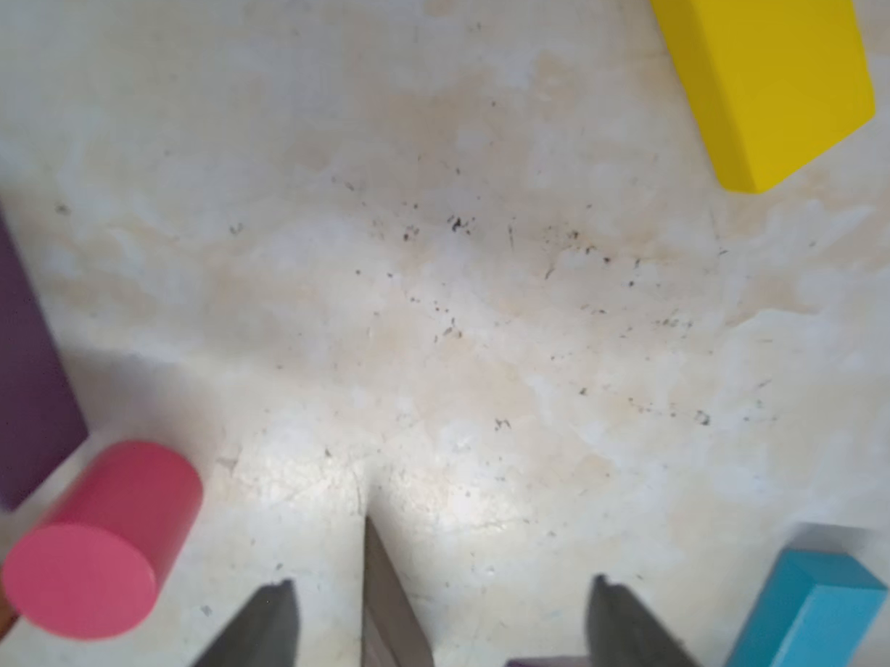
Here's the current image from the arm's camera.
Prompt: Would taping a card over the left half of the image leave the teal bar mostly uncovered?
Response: yes

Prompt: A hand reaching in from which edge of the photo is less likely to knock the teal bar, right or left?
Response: left

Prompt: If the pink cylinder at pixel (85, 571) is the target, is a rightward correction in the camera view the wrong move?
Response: yes

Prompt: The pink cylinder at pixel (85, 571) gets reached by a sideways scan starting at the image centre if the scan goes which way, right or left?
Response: left

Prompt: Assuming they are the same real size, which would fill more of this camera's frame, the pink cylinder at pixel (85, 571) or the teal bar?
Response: the pink cylinder

